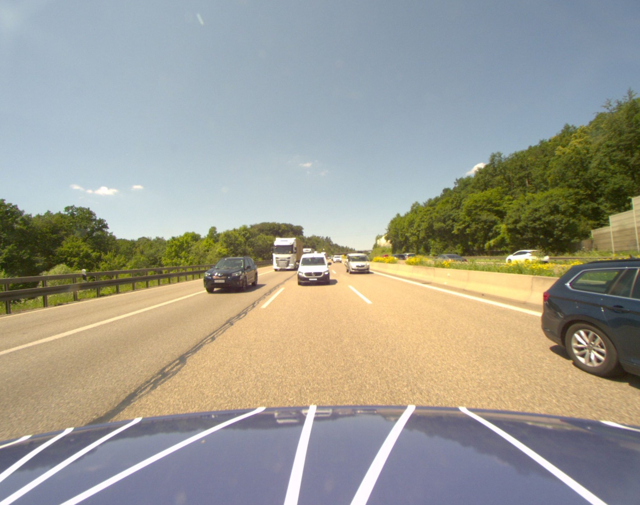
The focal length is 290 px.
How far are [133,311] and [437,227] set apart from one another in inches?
2609

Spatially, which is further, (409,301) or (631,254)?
(631,254)

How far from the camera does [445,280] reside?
1408cm

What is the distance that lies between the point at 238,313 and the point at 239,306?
52.6 inches

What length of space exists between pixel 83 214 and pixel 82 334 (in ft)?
278

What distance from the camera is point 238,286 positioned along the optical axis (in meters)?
13.3

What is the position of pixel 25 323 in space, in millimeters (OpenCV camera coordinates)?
(-8520, 2048, 8167)

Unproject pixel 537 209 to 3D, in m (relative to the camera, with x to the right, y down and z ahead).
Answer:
(26.14, -5.09, 35.90)

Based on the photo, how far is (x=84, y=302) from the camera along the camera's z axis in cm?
1269

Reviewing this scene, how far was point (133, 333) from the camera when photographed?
6.76 meters

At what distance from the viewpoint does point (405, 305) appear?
9638 mm

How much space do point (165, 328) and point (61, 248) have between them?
2772 inches

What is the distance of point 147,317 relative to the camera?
8549 millimetres

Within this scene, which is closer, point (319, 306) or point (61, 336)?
point (61, 336)

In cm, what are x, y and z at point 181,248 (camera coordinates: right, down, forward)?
(-2369, -56, 4913)

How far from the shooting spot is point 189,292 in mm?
14764

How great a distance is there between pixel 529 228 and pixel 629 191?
1991cm

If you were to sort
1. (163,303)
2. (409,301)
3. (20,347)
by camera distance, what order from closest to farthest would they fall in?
(20,347), (409,301), (163,303)

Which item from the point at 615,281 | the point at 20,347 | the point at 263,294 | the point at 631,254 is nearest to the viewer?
the point at 615,281

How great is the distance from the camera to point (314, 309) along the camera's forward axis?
29.8 feet

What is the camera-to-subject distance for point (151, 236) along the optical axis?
76.4 m

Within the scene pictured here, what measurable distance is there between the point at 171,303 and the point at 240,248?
147 feet

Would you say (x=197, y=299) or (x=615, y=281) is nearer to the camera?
(x=615, y=281)
